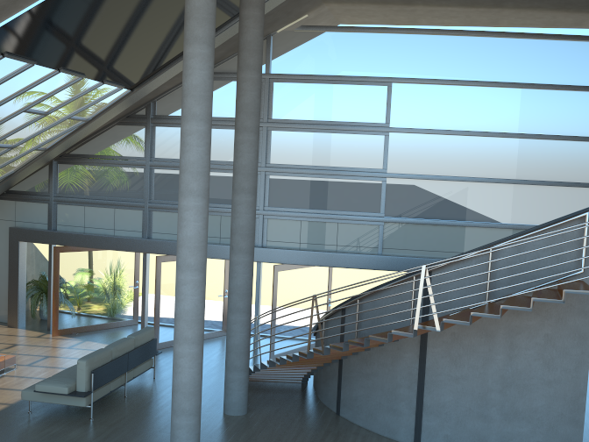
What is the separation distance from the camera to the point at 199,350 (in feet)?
32.1

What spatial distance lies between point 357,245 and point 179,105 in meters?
4.69

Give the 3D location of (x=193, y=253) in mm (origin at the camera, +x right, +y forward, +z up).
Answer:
(-1250, 9622, -408)

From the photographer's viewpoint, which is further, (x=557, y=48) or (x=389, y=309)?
(x=557, y=48)

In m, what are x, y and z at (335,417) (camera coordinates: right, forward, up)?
(0.64, 12.18, -3.11)

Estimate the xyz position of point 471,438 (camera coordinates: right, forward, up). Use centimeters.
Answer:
(242, 1050, -297)

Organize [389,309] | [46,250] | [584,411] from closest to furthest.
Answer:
1. [584,411]
2. [389,309]
3. [46,250]

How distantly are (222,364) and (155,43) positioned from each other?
6.22 meters

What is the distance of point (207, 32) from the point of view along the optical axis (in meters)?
9.49

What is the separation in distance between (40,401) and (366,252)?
6.91 m

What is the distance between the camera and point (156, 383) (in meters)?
13.7

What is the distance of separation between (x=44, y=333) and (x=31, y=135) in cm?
475

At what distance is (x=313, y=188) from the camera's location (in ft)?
51.5

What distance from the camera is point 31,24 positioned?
1028 centimetres

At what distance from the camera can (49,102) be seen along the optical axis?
13525mm

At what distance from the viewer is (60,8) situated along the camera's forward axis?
10204 mm

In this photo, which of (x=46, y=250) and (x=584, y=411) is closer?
(x=584, y=411)

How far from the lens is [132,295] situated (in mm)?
18490

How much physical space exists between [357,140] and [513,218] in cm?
346

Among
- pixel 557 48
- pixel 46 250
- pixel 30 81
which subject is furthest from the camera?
pixel 46 250

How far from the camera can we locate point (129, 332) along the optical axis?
1771cm

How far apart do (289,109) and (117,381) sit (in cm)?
641
